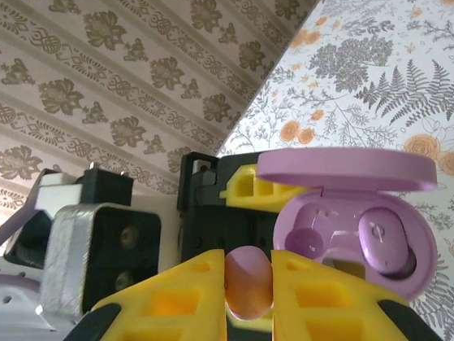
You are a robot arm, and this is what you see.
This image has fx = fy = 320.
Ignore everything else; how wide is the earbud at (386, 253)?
about 0.015 m
